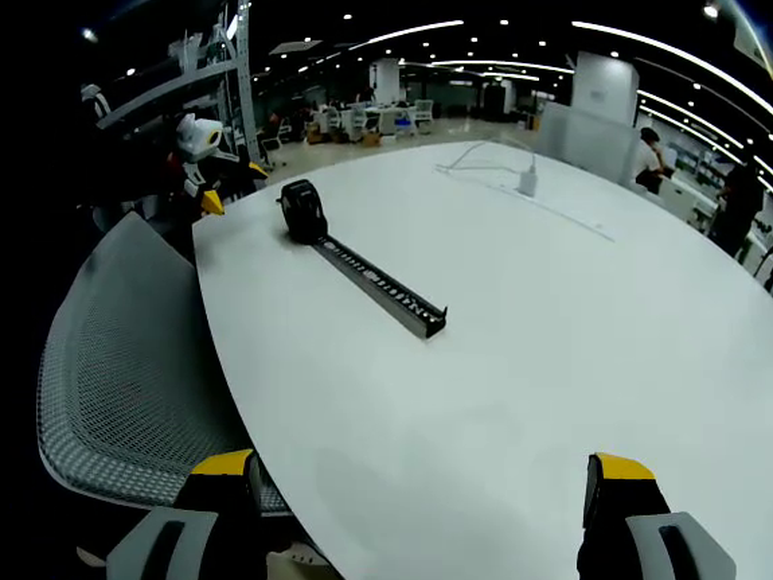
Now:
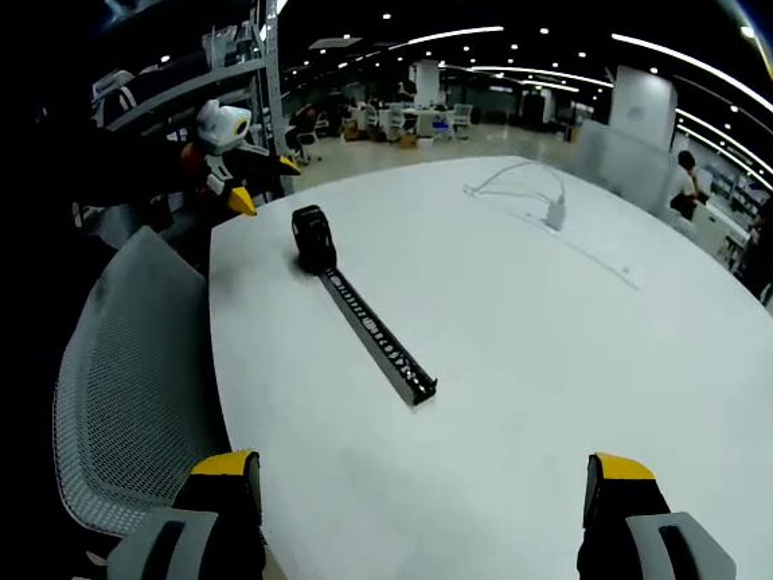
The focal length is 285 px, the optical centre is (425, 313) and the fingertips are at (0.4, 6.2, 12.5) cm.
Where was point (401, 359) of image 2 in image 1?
[407, 299]
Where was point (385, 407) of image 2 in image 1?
[394, 343]
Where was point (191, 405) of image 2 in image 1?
[189, 369]
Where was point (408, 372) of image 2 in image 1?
[416, 308]
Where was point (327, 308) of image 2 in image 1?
[323, 270]
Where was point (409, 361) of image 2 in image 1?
[415, 299]
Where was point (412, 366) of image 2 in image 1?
[419, 303]
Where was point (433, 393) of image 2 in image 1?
[444, 324]
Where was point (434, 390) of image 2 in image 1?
[445, 321]
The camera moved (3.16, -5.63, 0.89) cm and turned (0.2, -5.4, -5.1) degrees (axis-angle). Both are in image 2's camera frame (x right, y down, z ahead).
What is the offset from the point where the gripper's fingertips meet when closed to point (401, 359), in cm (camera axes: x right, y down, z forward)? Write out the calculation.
In image 1: (407, 299)
Lens distortion: small
With the camera's turn undone = (407, 299) rotated by (-0.2, 5.4, 5.1) degrees = (435, 300)
Disparity in y = 300 - 359 = -59 px
Pixels from centre = 300 - 313 = -13 px
Depth = (focal length × move down - pixels from centre × move ahead) / disparity = (285 × (-5.63) - (-13) × 0.89) / (-59) = (-1604.55 - (-11.57)) / (-59) = -1592.98 / (-59) = 27.0 cm
Right of the camera = (x - centre x) × depth / focal length = (401 - 425) × 27.0 / 285 = -2.3 cm
Down from the camera = (y - centre y) × depth / focal length = (359 - 313) × 27.0 / 285 = 4.4 cm
Offset = (right, down, depth) - fingertips = (-2.3, 4.4, 27.0) - (0.4, 6.2, 12.5) = (-2.7, -1.8, 14.5) cm
If I closed now, would that point be between the fingertips? no
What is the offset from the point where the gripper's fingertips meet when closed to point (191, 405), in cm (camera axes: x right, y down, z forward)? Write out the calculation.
In image 1: (189, 369)
Lens distortion: too large to triangulate
Depth ≈ 20.5 cm
Right of the camera ≈ -23.6 cm
Down from the camera ≈ 9.3 cm
Offset = (right, down, depth) - fingertips = (-23.6, 9.3, 20.5) - (0.4, 6.2, 12.5) = (-24.0, 3.1, 8.0) cm
If I closed now, would that point be between the fingertips? no
